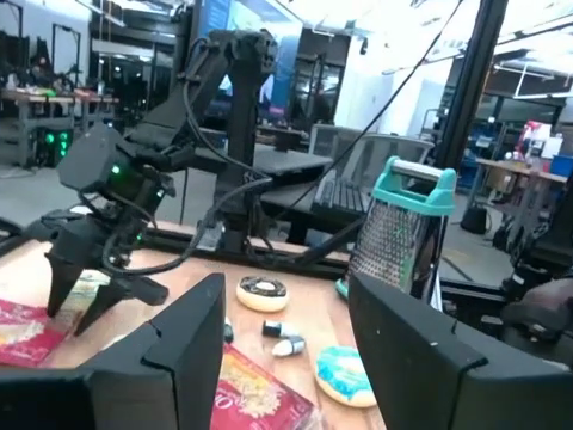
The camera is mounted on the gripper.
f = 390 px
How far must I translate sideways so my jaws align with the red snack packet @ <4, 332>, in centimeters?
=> left: 28.1
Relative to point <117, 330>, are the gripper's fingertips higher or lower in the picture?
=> higher
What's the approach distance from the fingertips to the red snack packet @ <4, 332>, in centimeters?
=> 25.6
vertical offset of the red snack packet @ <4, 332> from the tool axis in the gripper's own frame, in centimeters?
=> down: 20.6
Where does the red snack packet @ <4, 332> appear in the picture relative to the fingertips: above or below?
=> below
